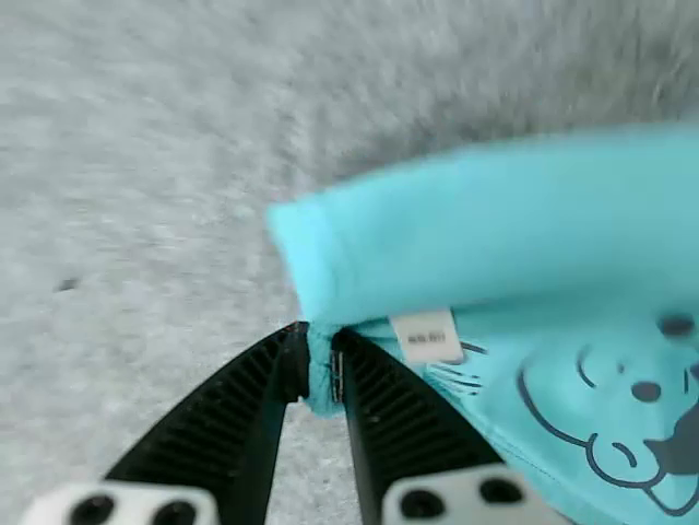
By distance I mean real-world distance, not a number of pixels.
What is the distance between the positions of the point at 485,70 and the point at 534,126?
26mm

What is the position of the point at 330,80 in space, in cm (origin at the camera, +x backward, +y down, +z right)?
(-17.1, -6.0, -0.2)

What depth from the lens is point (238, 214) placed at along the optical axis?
0.187 meters

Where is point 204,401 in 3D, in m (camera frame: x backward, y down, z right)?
(-0.099, 0.029, -0.026)

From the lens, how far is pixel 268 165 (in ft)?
0.593

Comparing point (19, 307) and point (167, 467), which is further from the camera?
point (19, 307)

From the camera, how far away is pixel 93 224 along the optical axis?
0.626 ft

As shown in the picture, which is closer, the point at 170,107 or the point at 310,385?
the point at 310,385

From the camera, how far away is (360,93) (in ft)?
0.564

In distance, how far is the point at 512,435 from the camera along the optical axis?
0.530 ft

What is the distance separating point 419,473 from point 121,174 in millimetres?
154

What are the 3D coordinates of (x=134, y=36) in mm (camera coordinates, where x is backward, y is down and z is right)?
(-169, -74, -68)

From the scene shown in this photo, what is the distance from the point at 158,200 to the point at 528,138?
0.136m

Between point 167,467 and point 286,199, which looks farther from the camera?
point 286,199

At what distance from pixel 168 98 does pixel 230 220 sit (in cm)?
4.7

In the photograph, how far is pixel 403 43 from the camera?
0.167 m

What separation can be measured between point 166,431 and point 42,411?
6.45 inches

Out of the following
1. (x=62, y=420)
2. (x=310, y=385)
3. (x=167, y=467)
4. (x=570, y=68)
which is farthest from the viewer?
(x=62, y=420)

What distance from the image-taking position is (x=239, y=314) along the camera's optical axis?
199mm

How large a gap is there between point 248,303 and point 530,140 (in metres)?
0.121

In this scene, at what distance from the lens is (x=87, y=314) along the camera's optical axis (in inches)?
7.96

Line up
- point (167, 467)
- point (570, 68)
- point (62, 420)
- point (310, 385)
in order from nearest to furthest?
1. point (167, 467)
2. point (310, 385)
3. point (570, 68)
4. point (62, 420)

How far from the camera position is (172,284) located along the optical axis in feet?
0.645
